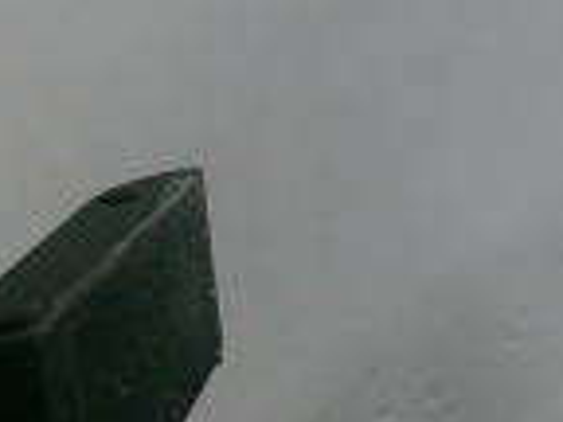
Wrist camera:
Input: Of the spot at (119, 314) and the spot at (537, 72), which one is farther from the camera?
Output: spot at (537, 72)
Input: Is it the case that the spot at (400, 377) lies farther from the camera than the spot at (322, 9)?
Output: No.
Input: Guess how far the spot at (287, 123) is from the lens. Use cm. Just the number.
Output: 17.2
Input: Determine the distance from the spot at (369, 169) to the spot at (400, 377). Use cm. Just the number.
Output: 4.1
Input: So how far away from us is the spot at (213, 111) in this picture in cm? Just the number.
Output: 17.6
Input: In the actual world, the spot at (537, 72) is how far from the spot at (287, 123) in cm? Just the number.
Output: 5.1
Input: What's the z-distance of the spot at (369, 169) from the camera in cm? Just the number.
Output: 16.4
